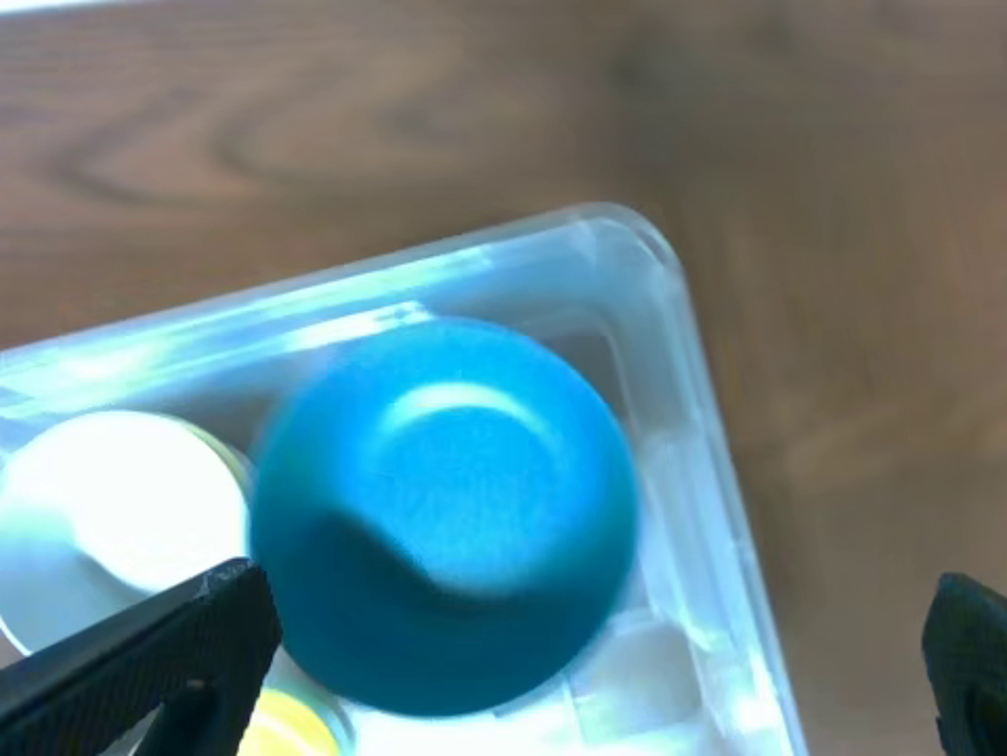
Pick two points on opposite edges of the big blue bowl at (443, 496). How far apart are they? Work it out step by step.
True span ≈ 16.9 cm
Opposite edges: (380, 335), (511, 698)
Span in the image = sqrt((511 - 380)^2 + (698 - 335)^2) = 386 px
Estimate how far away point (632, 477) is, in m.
0.296
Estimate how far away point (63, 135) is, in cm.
40.5
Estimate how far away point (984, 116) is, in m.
0.424
